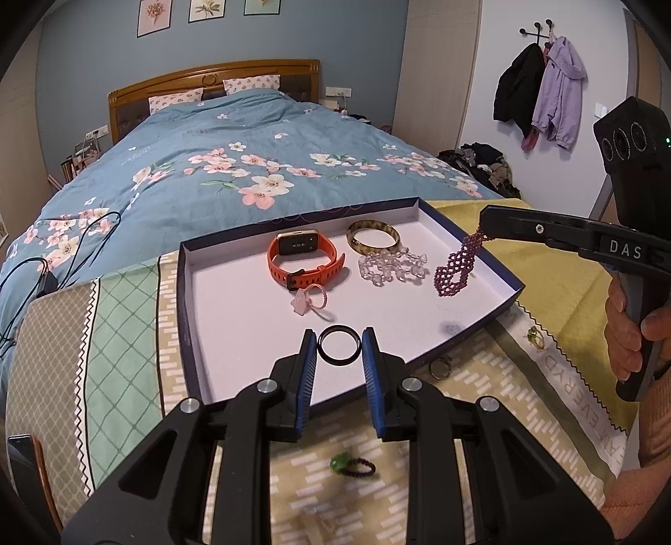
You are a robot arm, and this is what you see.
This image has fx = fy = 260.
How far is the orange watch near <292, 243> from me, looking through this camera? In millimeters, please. 254
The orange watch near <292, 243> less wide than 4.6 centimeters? no
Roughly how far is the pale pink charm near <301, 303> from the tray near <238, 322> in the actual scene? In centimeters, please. 5.5
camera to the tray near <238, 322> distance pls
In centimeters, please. 19.7
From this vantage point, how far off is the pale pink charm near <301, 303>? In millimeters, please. 209
